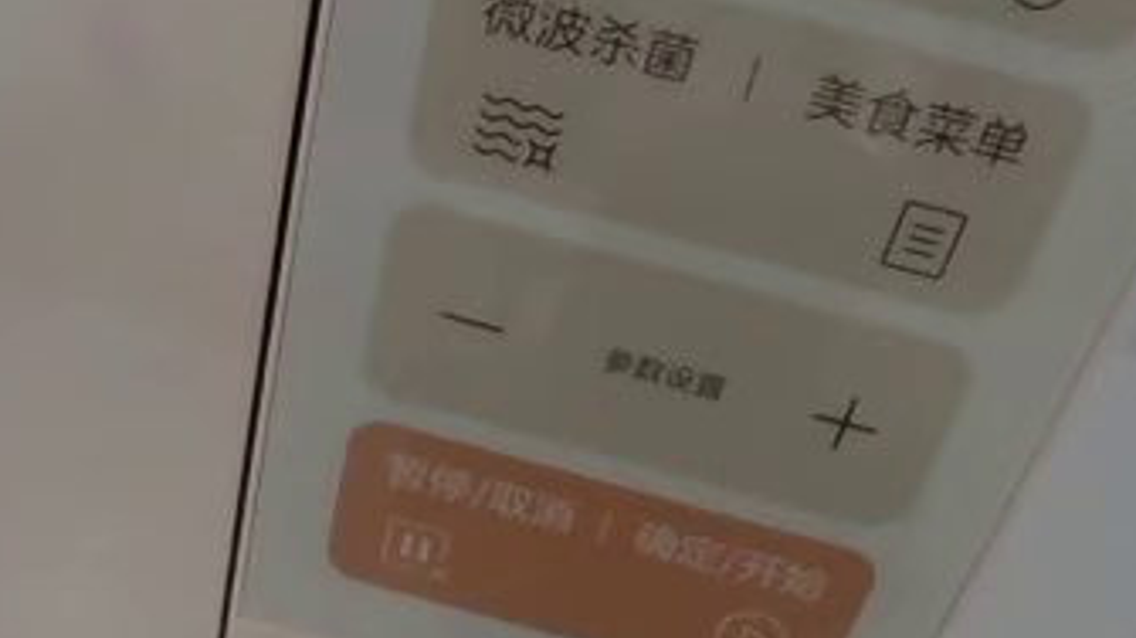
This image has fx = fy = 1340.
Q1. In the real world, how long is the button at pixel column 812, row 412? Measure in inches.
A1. 2.3 in

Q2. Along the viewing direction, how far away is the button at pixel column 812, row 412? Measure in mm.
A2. 133 mm

